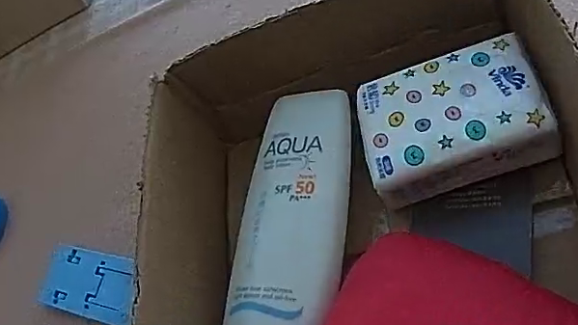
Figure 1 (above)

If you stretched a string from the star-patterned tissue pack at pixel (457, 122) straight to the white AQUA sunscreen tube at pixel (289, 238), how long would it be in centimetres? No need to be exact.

Around 8 cm.

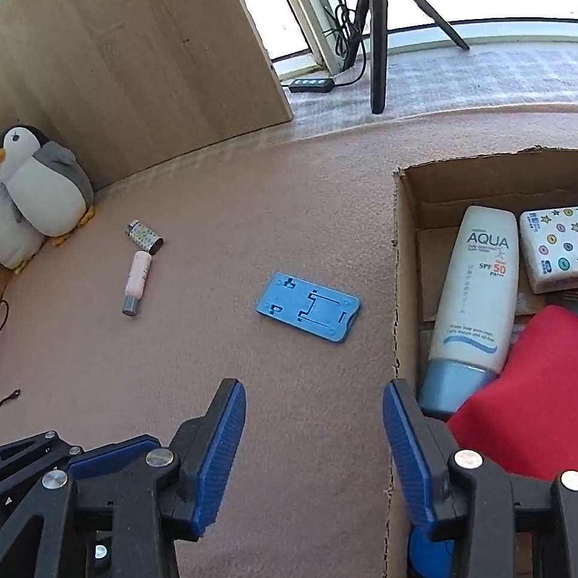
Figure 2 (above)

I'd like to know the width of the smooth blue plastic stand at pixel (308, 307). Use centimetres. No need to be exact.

Around 4 cm.

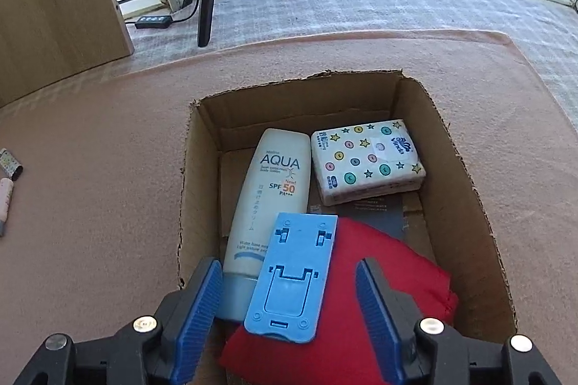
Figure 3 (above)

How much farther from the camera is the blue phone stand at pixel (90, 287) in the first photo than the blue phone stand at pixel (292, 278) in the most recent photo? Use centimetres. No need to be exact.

14 cm.

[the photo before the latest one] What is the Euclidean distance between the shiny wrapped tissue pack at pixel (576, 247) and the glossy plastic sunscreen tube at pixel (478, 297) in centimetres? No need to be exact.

Around 8 cm.

